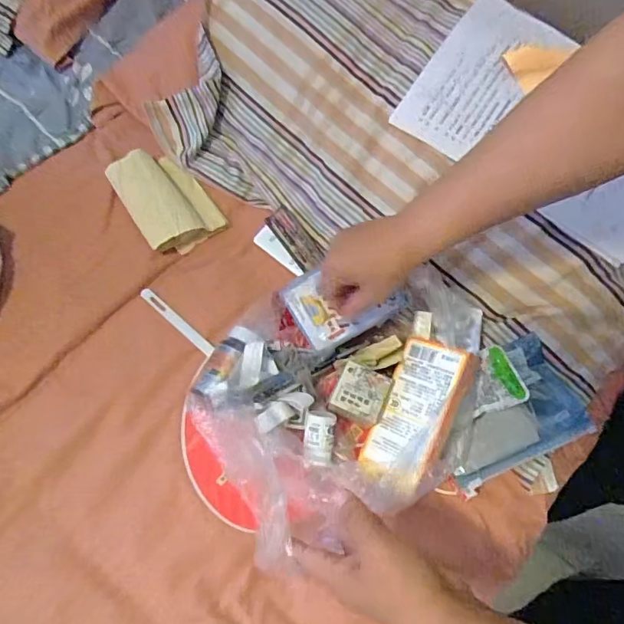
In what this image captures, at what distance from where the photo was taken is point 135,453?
1.729 ft

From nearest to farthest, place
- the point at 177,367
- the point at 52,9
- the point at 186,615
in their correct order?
the point at 186,615, the point at 177,367, the point at 52,9

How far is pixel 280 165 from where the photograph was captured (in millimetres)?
622

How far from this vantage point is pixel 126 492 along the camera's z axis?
20.28 inches

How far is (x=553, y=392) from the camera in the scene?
53.6 cm

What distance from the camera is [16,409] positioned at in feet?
1.77

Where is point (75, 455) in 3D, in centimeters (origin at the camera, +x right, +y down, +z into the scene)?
(-25.6, 15.5, 52.6)

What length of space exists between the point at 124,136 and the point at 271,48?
0.23m

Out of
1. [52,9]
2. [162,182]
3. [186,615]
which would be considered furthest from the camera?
[52,9]

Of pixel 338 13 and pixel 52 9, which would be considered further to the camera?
pixel 52 9

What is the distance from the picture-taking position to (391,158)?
1.835ft

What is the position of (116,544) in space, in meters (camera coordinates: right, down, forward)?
(-0.199, 0.238, 0.498)

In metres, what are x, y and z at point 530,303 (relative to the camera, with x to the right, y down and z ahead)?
(0.241, -0.009, 0.539)

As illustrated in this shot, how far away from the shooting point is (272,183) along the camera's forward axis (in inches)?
24.87

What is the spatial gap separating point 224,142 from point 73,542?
0.51 metres

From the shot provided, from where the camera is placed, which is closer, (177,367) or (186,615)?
(186,615)

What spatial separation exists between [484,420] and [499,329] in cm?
10.3

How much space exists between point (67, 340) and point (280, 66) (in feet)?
1.39

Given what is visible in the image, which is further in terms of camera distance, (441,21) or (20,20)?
(20,20)

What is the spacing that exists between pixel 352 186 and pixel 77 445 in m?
0.42

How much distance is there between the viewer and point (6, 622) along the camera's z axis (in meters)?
0.47

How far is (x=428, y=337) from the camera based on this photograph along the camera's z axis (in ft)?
1.83

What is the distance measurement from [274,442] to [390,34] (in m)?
0.49
